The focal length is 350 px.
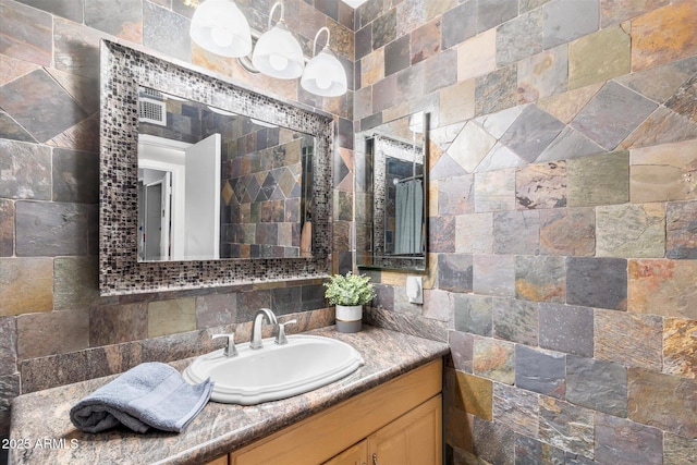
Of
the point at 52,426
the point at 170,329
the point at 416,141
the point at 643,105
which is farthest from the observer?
the point at 416,141

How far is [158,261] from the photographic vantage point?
1312 mm

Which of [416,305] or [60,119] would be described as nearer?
[60,119]

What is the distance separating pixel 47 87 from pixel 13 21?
0.64 ft

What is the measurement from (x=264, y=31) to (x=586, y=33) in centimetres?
131

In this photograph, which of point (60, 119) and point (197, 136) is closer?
point (60, 119)

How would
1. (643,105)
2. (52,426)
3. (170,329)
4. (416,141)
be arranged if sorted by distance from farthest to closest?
(416,141) > (170,329) > (643,105) > (52,426)

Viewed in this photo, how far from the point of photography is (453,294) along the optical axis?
156 cm

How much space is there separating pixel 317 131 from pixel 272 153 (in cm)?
30

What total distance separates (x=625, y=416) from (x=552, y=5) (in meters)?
1.42

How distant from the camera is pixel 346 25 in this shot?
6.57 ft

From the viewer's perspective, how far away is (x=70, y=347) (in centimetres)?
113

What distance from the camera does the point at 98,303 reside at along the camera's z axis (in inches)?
46.9

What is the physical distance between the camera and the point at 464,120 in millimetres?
1542

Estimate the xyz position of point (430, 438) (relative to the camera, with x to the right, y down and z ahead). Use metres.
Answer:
(0.35, 0.87, 1.50)

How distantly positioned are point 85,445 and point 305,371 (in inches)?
32.5

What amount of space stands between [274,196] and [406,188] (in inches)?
25.2

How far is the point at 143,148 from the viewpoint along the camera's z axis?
1.28 m

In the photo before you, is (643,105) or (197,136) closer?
(643,105)

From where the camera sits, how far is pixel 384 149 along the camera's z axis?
6.14 ft

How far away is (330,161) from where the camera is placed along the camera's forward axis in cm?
189

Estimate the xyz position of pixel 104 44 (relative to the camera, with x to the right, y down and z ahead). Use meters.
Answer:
(-0.81, -0.62, 1.17)

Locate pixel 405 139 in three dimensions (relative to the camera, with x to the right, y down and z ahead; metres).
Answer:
(0.28, -0.46, 1.75)
